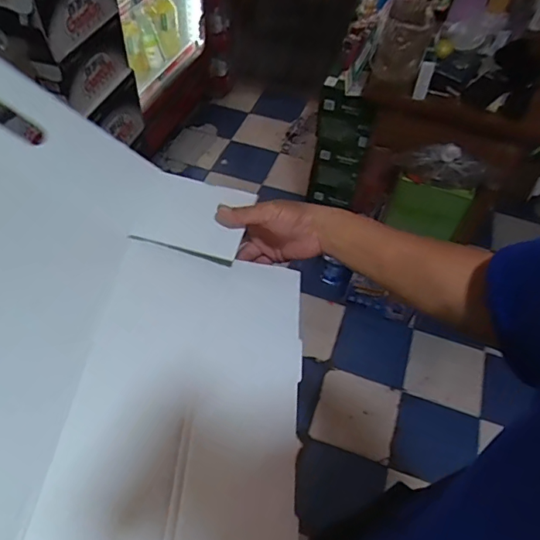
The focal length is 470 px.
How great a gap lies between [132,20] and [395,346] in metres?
1.588

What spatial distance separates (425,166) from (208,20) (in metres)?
1.540

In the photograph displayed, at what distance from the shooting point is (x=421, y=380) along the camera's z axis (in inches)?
60.38

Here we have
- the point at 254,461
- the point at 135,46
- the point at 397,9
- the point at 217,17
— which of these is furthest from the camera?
the point at 217,17

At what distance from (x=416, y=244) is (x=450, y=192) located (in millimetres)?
875

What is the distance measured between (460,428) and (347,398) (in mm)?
351

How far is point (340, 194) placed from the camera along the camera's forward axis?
162.3 cm

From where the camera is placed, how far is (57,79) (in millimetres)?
1340

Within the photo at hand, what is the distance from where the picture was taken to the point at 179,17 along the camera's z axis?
215.5cm

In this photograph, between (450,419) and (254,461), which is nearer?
(254,461)

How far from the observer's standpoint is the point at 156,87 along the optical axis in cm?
210.1

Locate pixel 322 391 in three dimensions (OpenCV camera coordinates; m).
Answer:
(0.162, 0.377, 1.478)

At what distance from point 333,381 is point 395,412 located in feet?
0.691

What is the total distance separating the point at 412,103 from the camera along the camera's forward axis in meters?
1.219

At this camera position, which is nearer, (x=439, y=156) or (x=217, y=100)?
(x=439, y=156)

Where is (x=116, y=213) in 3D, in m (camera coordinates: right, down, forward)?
(-0.172, -0.063, 0.533)

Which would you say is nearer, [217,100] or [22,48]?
[22,48]

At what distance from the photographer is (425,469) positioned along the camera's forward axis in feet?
4.500

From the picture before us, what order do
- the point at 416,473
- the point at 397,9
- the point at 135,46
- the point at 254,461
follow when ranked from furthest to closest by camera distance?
the point at 135,46 → the point at 416,473 → the point at 397,9 → the point at 254,461

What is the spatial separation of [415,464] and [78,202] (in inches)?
49.04

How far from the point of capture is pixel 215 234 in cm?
55.7

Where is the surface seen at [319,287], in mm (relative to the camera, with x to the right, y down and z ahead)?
(173, 61, 1675)

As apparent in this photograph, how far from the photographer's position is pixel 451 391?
4.981 feet
